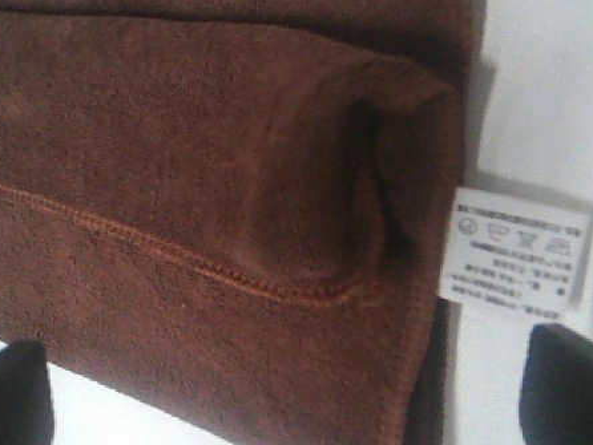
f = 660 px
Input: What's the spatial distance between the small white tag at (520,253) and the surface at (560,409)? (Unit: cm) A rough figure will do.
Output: Approx. 5 centimeters
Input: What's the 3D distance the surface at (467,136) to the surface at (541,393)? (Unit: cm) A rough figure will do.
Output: Approx. 6 centimeters
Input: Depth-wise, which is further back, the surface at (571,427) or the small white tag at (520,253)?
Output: The small white tag at (520,253)
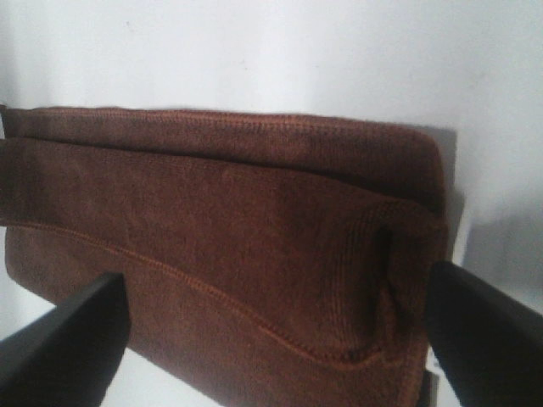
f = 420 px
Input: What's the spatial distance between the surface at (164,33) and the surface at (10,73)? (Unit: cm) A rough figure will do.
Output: Approx. 19 centimeters
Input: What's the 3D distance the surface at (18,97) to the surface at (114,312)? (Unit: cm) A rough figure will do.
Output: Approx. 28 centimeters
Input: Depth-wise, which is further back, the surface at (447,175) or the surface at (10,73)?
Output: The surface at (10,73)
